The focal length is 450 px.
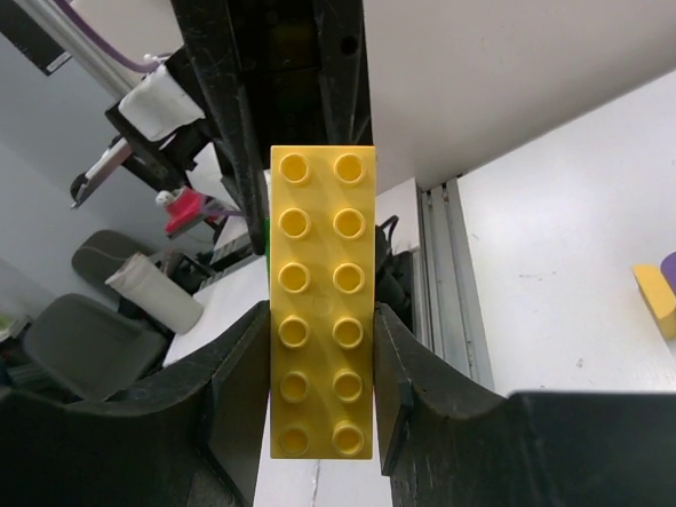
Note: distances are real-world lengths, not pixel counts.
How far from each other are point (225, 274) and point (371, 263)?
976mm

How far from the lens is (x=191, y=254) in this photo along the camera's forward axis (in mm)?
2923

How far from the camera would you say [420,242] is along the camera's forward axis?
0.682 meters

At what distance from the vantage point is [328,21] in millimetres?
189

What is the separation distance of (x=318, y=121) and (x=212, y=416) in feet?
0.589

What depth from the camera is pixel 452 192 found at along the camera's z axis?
0.731 metres

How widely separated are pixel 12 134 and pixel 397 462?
2.954m

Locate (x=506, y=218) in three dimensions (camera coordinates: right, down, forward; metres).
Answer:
(0.229, -0.048, 0.608)

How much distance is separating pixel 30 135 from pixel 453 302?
263.0 centimetres

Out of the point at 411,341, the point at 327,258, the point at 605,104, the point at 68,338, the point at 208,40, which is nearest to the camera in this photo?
the point at 411,341

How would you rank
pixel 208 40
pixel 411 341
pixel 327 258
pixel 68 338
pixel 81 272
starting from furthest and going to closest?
1. pixel 81 272
2. pixel 68 338
3. pixel 208 40
4. pixel 327 258
5. pixel 411 341

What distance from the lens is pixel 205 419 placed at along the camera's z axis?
73mm

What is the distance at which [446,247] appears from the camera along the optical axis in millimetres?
646

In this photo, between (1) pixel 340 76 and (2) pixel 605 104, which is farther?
(2) pixel 605 104

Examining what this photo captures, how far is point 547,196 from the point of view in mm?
587

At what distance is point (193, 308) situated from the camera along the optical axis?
0.980 m

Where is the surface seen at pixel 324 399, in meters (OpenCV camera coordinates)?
(-0.004, 0.046, 0.140)

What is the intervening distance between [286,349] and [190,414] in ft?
0.229

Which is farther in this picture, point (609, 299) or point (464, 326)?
point (464, 326)

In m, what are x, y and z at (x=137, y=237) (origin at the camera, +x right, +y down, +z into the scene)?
(-1.275, -0.102, 2.856)

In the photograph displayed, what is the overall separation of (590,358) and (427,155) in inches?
18.63

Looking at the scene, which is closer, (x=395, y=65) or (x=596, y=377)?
(x=596, y=377)

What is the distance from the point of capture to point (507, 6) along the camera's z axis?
24.91 inches
